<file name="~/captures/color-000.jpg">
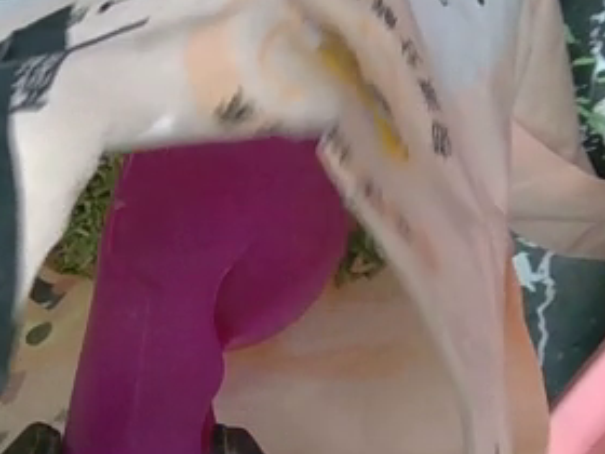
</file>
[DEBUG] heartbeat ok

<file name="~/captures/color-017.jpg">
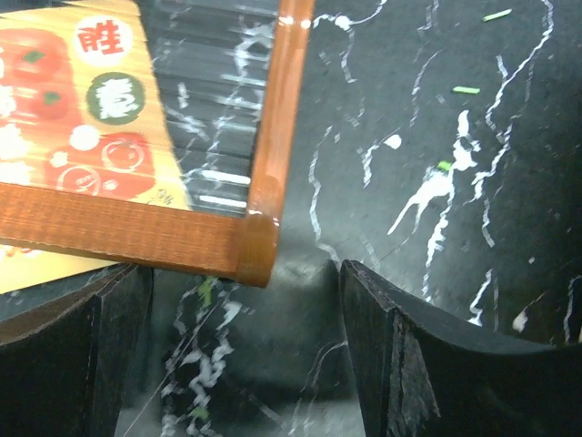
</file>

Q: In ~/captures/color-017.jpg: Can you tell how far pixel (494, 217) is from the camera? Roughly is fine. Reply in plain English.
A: The estimated depth of pixel (494, 217) from the camera is 17 cm.
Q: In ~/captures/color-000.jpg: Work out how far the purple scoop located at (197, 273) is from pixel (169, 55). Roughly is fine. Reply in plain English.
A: Going straight from the purple scoop located at (197, 273) to pixel (169, 55) covers 4 cm.
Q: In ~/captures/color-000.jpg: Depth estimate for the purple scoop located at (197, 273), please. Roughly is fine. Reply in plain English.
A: The distance from the camera to the purple scoop located at (197, 273) is 14 cm.
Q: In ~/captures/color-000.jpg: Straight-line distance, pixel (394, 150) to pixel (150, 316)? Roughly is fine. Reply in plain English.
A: The actual distance between pixel (394, 150) and pixel (150, 316) is close to 4 cm.
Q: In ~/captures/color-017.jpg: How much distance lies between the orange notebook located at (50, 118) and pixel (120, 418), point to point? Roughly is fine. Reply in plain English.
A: The segment joining the orange notebook located at (50, 118) and pixel (120, 418) has a length of 12 cm.
